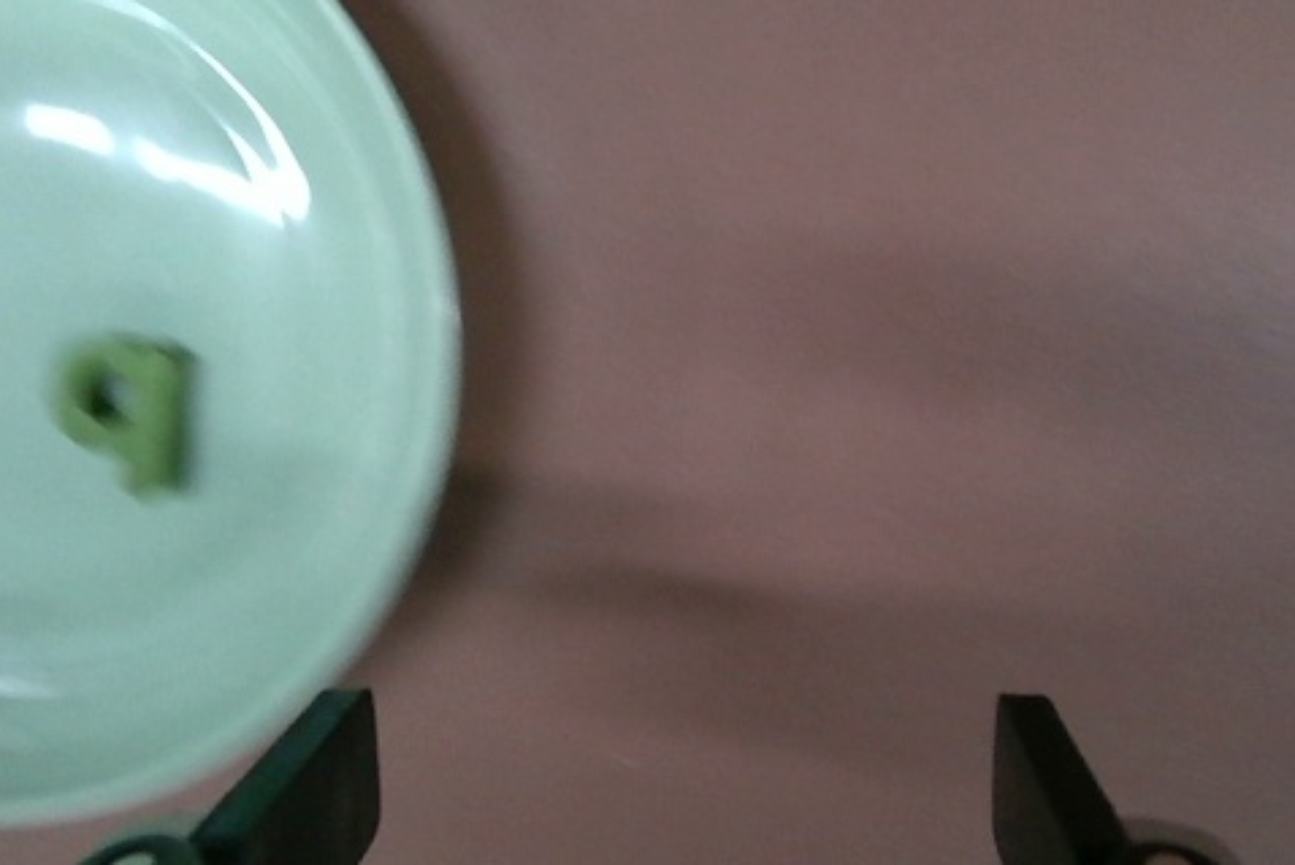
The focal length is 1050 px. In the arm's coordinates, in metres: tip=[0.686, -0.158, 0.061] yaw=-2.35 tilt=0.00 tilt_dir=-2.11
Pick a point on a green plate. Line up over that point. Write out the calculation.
Green plate: at (39, 101)
Spot straight below the gripper: (702, 615)
Error right in the image ≈ -0.133 m
Error up in the image ≈ 0.112 m
Image right, in the arm's axes = (cos(yaw), sin(yaw)) = (cos(-2.35), sin(-2.35)) = (-0.703, -0.711)
Image up, in the arm's axes = (-sin(yaw), cos(yaw)) = (0.711, -0.703)
Move = error right × image right + error up × image up = -0.133 × (-0.703, -0.711) + 0.112 × (0.711, -0.703) = (0.173, 0.016) m
Goal = tip + move = (0.686, -0.158) + (0.173, 0.016) = (0.859, -0.142) m
Distance to move = √(0.173² + 0.016²) = 0.174 m
Lined up before moving (within 0.02 m)? 0.174 ≥ 0.02, so no
